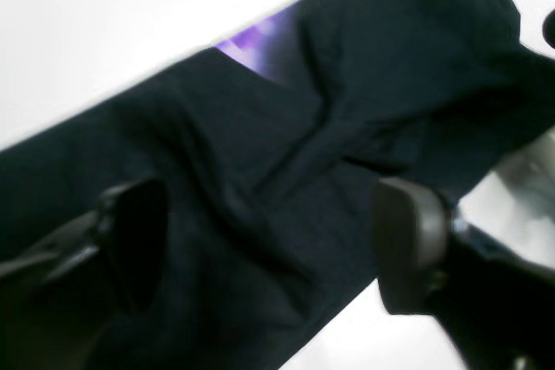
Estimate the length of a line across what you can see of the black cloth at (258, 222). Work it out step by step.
Real span ≈ 17.5 cm
Opposite edges: (182, 61), (312, 335)
Span in pixels = √((312 − 182)² + (335 − 61)²) = 303 px
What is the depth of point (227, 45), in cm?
19.4
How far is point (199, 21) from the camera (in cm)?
19.4
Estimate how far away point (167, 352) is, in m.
0.158
